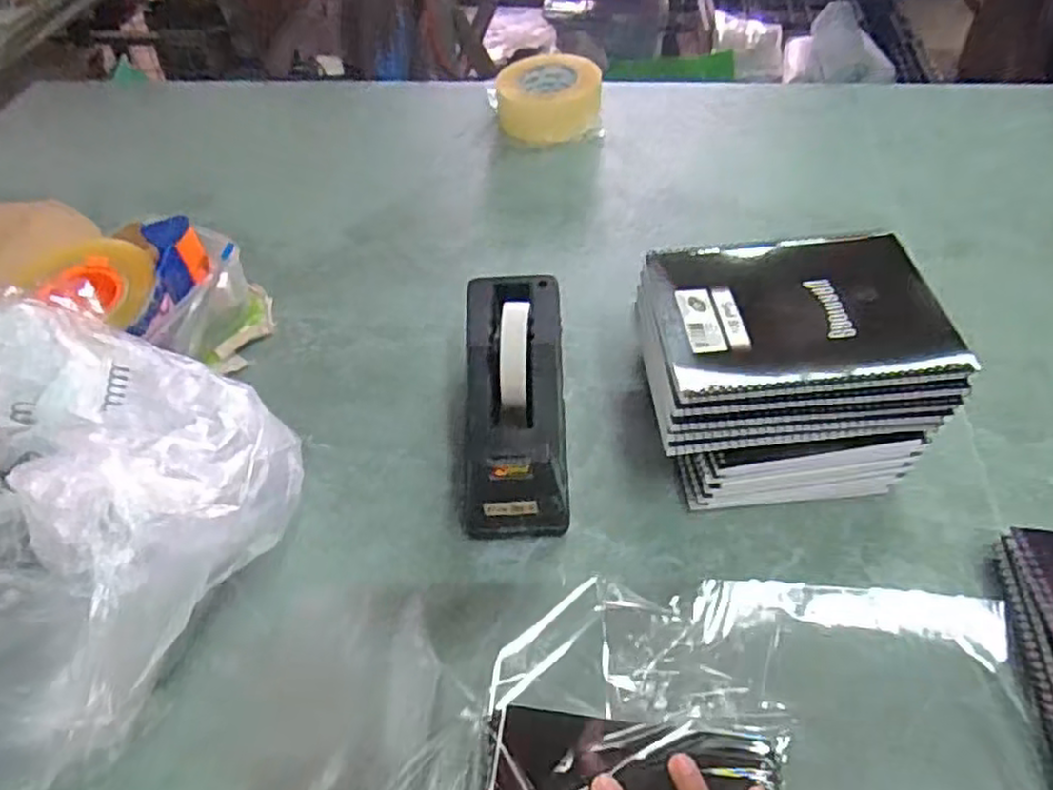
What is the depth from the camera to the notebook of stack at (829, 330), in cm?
53.1
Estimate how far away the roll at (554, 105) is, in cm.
94.4
